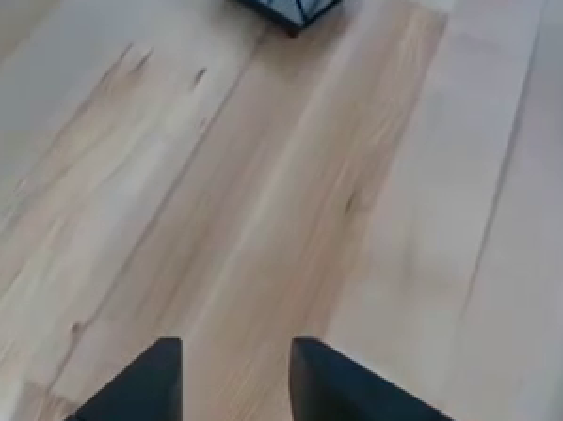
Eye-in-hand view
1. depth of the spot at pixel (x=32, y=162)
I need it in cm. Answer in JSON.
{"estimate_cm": 23.7}
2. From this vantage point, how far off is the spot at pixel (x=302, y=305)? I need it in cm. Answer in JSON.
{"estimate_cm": 22.5}
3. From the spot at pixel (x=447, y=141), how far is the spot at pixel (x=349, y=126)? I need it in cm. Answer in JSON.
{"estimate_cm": 4.4}
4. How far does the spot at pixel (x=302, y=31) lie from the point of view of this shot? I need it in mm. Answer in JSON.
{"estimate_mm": 305}
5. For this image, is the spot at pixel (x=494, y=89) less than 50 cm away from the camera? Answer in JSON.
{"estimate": true}
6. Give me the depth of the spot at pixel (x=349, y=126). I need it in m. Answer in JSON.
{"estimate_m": 0.280}
